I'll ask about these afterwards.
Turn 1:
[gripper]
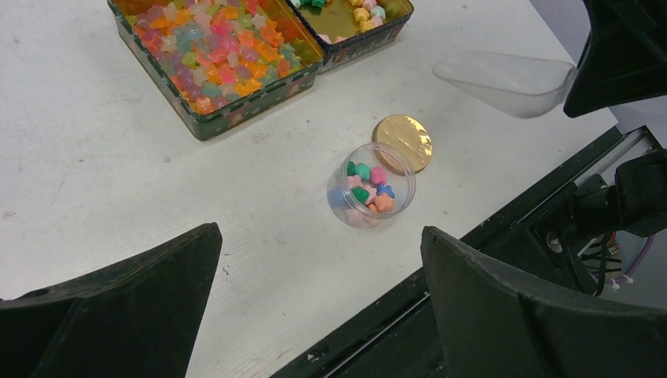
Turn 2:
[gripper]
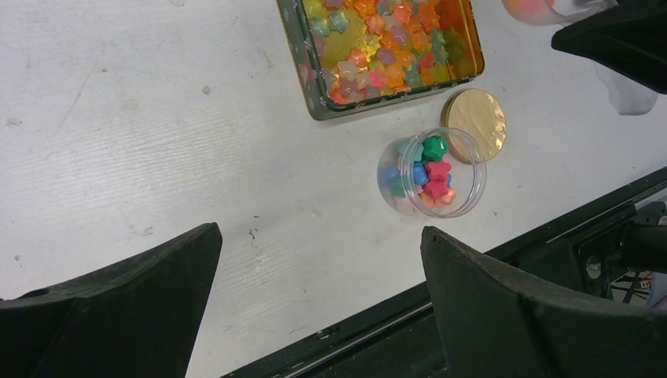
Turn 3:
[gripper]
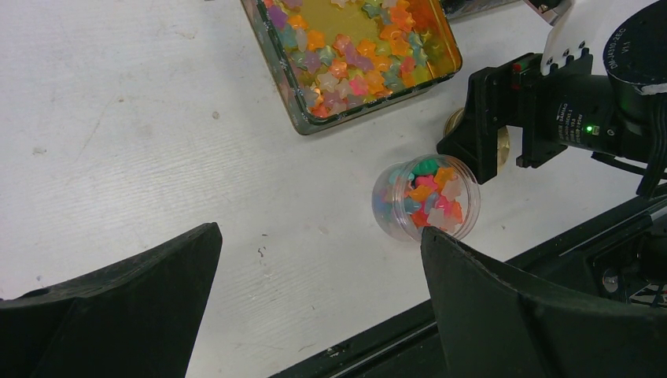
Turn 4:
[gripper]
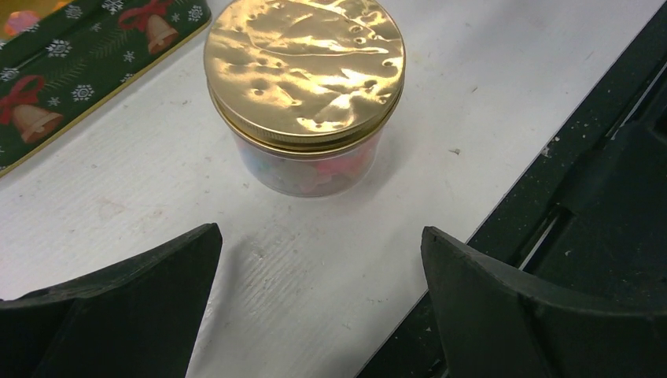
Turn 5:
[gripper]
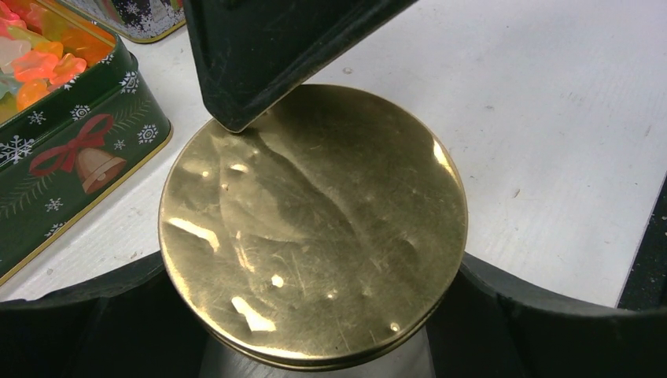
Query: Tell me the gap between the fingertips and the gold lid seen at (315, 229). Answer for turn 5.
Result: Approximately 6 cm
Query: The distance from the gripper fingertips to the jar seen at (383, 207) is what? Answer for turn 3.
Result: Approximately 19 cm
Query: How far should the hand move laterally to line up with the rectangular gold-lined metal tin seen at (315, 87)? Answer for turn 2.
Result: Left: 1 cm
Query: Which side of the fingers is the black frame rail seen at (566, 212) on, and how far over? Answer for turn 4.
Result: Right: 14 cm
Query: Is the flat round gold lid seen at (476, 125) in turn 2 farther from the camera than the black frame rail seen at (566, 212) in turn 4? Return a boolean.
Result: True
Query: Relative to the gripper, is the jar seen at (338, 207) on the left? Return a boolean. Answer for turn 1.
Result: False
